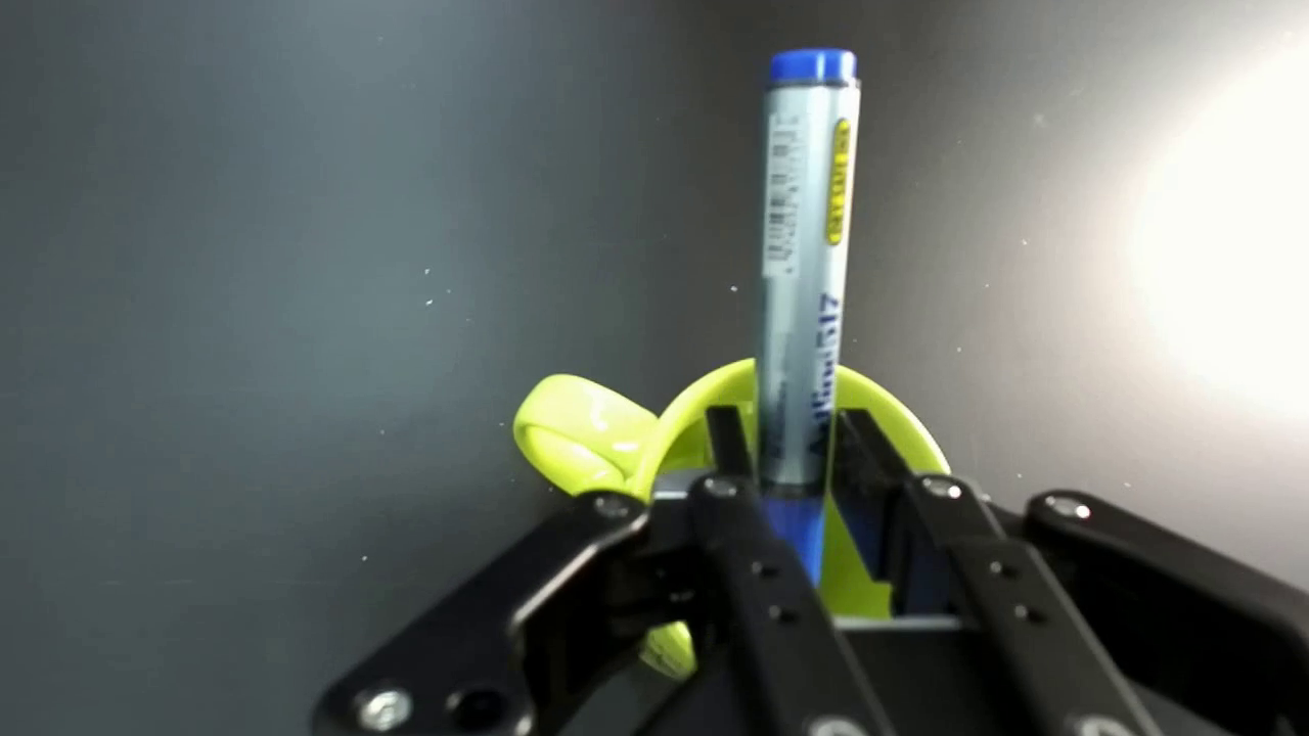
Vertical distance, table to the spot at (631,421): 3 inches
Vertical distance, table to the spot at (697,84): 0 inches
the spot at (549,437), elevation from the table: 3 inches
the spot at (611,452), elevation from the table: 3 inches
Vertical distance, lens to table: 11 inches
